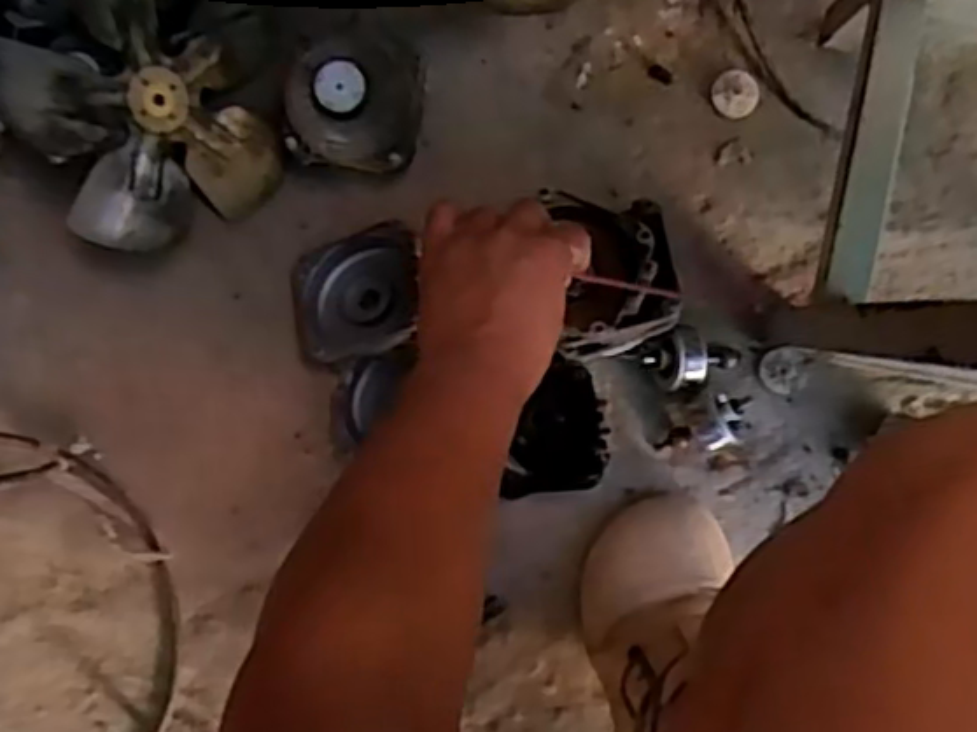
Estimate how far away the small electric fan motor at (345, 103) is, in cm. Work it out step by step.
Edge pixels: (354, 32), (354, 170)
True size ≈ 8.8 cm
Size in pixels = 170 - 32 = 138 px
Focal length ≈ 1030 px
Depth = focal length × true size / size in pixels = 1030 × 8.8 / 138 = 65.7 cm
